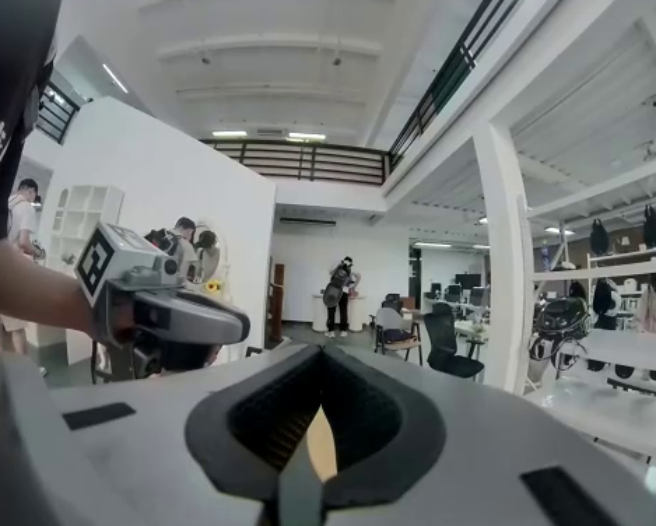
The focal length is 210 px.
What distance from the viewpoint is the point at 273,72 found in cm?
395.7

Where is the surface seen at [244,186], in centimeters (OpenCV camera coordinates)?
(-88.5, -79.8, 204.6)

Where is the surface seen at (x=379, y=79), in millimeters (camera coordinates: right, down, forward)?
(1213, -4139, 3747)

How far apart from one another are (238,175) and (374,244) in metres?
3.527

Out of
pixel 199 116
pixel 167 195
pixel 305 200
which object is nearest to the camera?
pixel 167 195

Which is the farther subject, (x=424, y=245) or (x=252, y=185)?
(x=424, y=245)

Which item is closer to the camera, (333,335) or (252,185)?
(252,185)

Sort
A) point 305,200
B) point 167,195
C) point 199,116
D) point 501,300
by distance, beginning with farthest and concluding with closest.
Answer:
1. point 199,116
2. point 305,200
3. point 167,195
4. point 501,300

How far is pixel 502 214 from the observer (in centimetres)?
125.7

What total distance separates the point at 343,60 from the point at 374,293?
5.417m

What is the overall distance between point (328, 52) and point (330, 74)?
66.6cm

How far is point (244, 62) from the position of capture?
11.737 feet

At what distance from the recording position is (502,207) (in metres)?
1.250

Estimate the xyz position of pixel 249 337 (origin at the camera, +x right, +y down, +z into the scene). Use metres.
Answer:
(-0.755, 0.736, 1.942)

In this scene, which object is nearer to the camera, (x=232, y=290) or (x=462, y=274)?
(x=232, y=290)

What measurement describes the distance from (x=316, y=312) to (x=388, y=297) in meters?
1.497

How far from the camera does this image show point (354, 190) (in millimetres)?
3715

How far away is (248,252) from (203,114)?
21.711ft

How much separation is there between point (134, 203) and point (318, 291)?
12.075 ft

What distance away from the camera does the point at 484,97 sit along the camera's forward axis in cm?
121.6

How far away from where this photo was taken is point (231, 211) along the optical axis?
2.006 meters

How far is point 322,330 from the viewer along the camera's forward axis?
14.023 ft

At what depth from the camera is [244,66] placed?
3.697 meters
